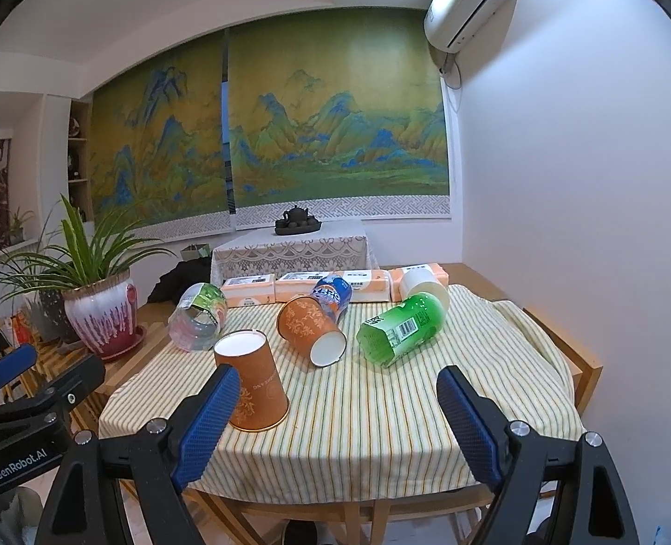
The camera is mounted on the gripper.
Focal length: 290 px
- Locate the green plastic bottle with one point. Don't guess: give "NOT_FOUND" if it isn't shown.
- (401, 330)
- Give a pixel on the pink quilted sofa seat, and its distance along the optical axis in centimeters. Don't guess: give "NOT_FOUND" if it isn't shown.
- NOT_FOUND
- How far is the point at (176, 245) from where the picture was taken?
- 196.3 centimeters
